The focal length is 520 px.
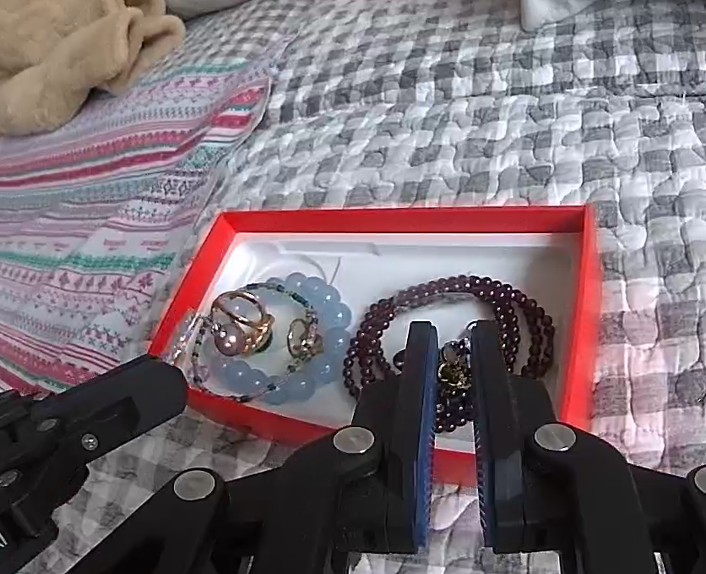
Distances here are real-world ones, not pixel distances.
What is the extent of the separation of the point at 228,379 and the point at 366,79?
0.305m

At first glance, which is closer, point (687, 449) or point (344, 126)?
point (687, 449)

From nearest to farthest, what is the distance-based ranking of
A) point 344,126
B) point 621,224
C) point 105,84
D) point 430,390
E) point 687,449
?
point 430,390, point 687,449, point 621,224, point 344,126, point 105,84

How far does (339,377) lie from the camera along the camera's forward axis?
200mm

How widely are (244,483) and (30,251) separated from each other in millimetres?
701

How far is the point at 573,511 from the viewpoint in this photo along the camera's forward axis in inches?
2.55

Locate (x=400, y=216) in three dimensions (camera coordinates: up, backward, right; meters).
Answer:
(0.029, -0.210, 0.019)

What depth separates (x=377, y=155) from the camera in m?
0.324

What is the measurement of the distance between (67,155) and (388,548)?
84.8cm

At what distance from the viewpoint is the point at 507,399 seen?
3.61 inches

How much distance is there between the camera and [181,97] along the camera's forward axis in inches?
24.66

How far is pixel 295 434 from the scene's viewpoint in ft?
0.647

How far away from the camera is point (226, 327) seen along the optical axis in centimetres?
23.0

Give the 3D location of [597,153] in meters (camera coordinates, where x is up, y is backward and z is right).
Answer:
(0.071, -0.251, 0.132)

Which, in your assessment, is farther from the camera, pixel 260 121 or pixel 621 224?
pixel 260 121

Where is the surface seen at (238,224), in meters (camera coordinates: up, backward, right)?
(0.030, -0.262, -0.059)

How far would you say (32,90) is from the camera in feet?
2.577

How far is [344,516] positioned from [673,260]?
7.62 inches

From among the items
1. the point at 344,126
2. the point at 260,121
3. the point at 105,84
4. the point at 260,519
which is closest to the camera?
the point at 260,519

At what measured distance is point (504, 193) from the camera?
0.866 feet

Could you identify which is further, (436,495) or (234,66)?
(234,66)

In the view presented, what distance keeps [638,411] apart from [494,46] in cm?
31.4

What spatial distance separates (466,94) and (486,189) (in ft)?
0.429
